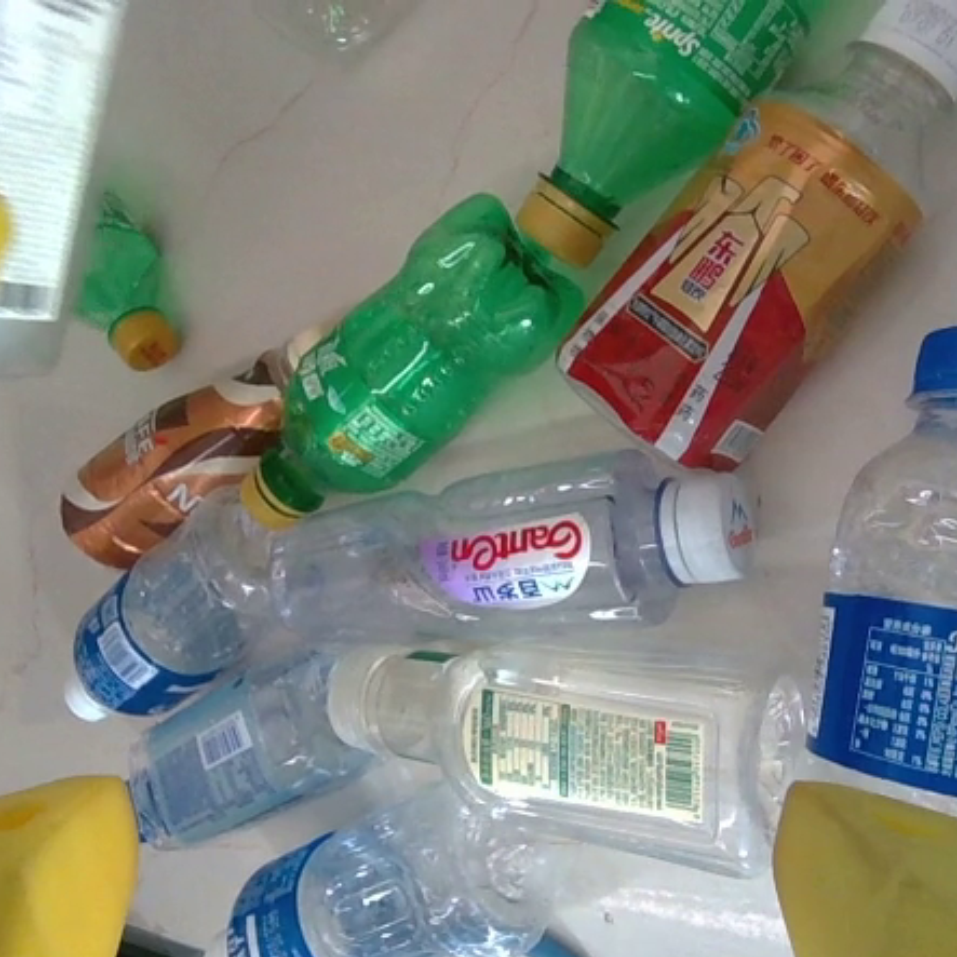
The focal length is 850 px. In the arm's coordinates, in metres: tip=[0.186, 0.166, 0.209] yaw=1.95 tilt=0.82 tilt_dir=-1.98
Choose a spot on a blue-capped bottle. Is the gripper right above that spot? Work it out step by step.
Blue-capped bottle: pixel (947, 681)
Spot straight below the gripper: (811, 690)
Gap right in the picture ~ 0.031 m
Gap up in the picture ~ 0.005 m
Picture right, in the arm's axes = (cos(yaw), sin(yaw)) = (cos(1.95), sin(1.95)) = (-0.370, 0.929)
Picture up, in the arm's axes = (-sin(yaw), cos(yaw)) = (-0.929, -0.370)
Move = gap right * picture right + gap up * picture up = 0.031 * (-0.370, 0.929) + 0.005 * (-0.929, -0.370) = (-0.016, 0.027) m
Goal = tip + move = (0.186, 0.166) + (-0.016, 0.027) = (0.170, 0.193) m
Distance to move = sqrt((-0.016)**2 + 0.027**2) = 0.031 m
Lined up (within 0.02 m)? 0.031 >= 0.02, so no
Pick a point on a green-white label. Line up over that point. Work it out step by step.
Green-white label: pixel (532, 746)
Spot straight below the gripper: (811, 690)
Gap right in the picture ~ -0.076 m
Gap up in the picture ~ -0.021 m
Picture right, in the arm's axes = (cos(yaw), sin(yaw)) = (cos(1.95), sin(1.95)) = (-0.370, 0.929)
Picture up, in the arm's axes = (-sin(yaw), cos(yaw)) = (-0.929, -0.370)
Move = gap right * picture right + gap up * picture up = -0.076 * (-0.370, 0.929) + (-0.021) * (-0.929, -0.370) = (0.048, -0.063) m
Goal = tip + move = (0.186, 0.166) + (0.048, -0.063) = (0.234, 0.103) m
Distance to move = sqrt(0.048**2 + (-0.063)**2) = 0.079 m
Lined up to begin with (within 0.02 m)? 0.079 >= 0.02, so no
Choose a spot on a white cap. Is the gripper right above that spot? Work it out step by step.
White cap: pixel (705, 517)
Spot straight below the gripper: (811, 690)
Gap right in the picture ~ -0.029 m
Gap up in the picture ~ 0.045 m
Picture right, in the arm's axes = (cos(yaw), sin(yaw)) = (cos(1.95), sin(1.95)) = (-0.370, 0.929)
Picture up, in the arm's axes = (-sin(yaw), cos(yaw)) = (-0.929, -0.370)
Move = gap right * picture right + gap up * picture up = -0.029 * (-0.370, 0.929) + 0.045 * (-0.929, -0.370) = (-0.031, -0.044) m
Goal = tip + move = (0.186, 0.166) + (-0.031, -0.044) = (0.155, 0.122) m
Distance to move = sqrt((-0.031)**2 + (-0.044)**2) = 0.054 m
Lined up (within 0.02 m)? 0.054 >= 0.02, so no
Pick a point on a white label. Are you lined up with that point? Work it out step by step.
White label: pixel (52, 44)
Spot straight below the gripper: (811, 690)
Gap right in the picture ~ -0.177 m
Gap up in the picture ~ 0.182 m
Picture right, in the arm's axes = (cos(yaw), sin(yaw)) = (cos(1.95), sin(1.95)) = (-0.370, 0.929)
Picture up, in the arm's axes = (-sin(yaw), cos(yaw)) = (-0.929, -0.370)
Move = gap right * picture right + gap up * picture up = -0.177 * (-0.370, 0.929) + 0.182 * (-0.929, -0.370) = (-0.104, -0.232) m
Goal = tip + move = (0.186, 0.166) + (-0.104, -0.232) = (0.082, -0.066) m
Distance to move = sqrt((-0.104)**2 + (-0.232)**2) = 0.254 m
Lined up (within 0.02 m)? 0.254 >= 0.02, so no
